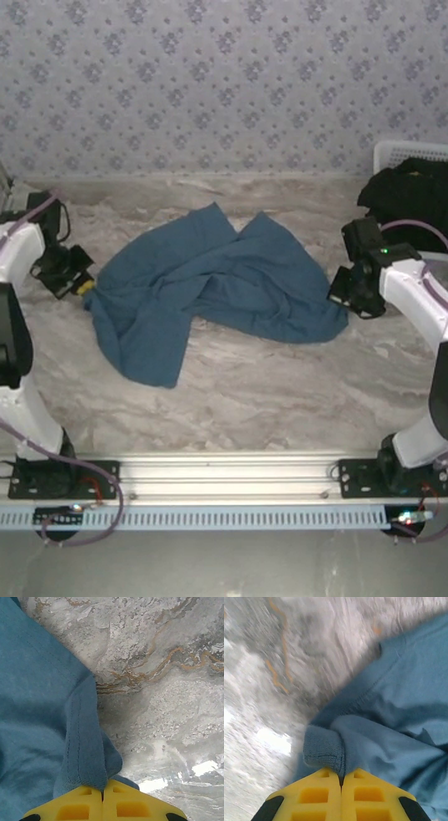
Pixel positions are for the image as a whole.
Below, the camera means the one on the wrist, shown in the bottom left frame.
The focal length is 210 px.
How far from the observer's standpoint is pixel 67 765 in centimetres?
10.0

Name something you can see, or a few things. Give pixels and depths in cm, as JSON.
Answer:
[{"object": "teal-blue t-shirt", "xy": [81, 756], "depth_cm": 10.3}]

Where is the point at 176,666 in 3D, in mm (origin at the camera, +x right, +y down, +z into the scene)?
(49, -32, 161)

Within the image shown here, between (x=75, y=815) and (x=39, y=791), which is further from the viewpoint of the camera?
(x=39, y=791)

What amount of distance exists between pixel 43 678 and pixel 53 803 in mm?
122

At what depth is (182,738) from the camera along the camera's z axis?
0.170 meters

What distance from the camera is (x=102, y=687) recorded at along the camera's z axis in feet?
0.553

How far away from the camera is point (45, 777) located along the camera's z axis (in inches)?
7.01

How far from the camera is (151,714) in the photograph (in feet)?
0.553

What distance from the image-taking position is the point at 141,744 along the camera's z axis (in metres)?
0.173

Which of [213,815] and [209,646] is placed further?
[213,815]

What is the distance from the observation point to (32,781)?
179 millimetres

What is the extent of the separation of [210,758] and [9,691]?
7.06 inches

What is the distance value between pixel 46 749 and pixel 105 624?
11.7cm

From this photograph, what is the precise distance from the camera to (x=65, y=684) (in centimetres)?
16.9

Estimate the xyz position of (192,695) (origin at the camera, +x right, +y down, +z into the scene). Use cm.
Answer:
(6.3, -1.1, 16.4)

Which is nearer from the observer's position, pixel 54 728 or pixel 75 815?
pixel 75 815

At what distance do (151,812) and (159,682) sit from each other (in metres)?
0.116
